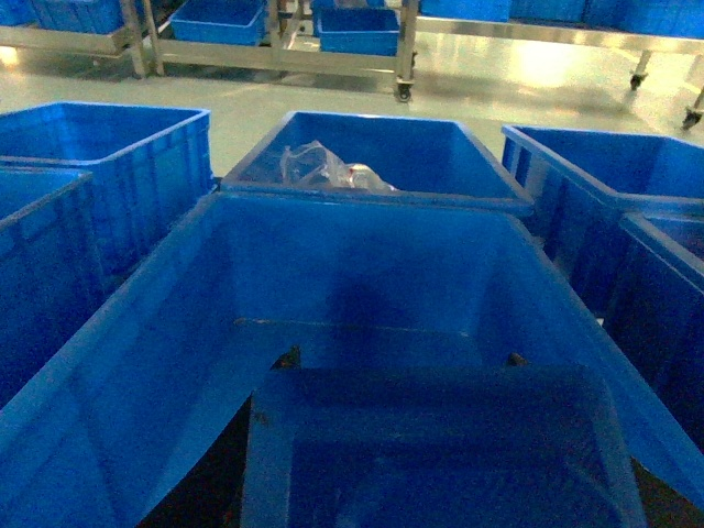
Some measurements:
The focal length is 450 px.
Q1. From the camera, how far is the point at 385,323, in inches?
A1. 20.8 in.

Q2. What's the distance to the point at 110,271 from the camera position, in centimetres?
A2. 57.4 cm.

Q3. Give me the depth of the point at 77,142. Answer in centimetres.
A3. 90.5 cm.

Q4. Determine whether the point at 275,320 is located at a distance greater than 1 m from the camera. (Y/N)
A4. N.

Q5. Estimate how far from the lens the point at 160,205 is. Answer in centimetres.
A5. 70.1 cm.

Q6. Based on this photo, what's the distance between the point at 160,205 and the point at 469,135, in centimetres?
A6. 54.1 cm.

